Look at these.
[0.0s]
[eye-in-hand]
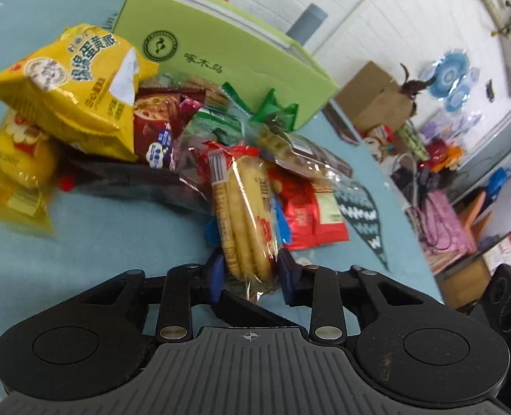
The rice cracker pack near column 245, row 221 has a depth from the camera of 14.0 cm.
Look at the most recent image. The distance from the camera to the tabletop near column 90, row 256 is 12.2 cm.
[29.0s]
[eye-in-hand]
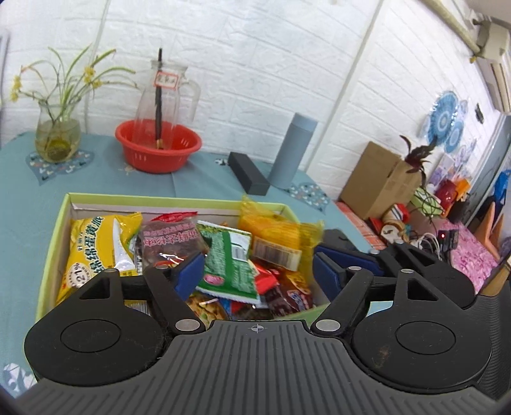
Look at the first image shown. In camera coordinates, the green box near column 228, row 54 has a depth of 24.1 cm.
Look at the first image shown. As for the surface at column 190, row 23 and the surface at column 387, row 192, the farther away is the surface at column 387, row 192.
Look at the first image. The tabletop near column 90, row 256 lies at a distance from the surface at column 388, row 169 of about 86.9 cm.
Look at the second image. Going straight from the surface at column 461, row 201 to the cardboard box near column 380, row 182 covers 125.8 cm.
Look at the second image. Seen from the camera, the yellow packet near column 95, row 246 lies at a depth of 16.8 cm.
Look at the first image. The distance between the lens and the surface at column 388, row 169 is 79.1 cm.
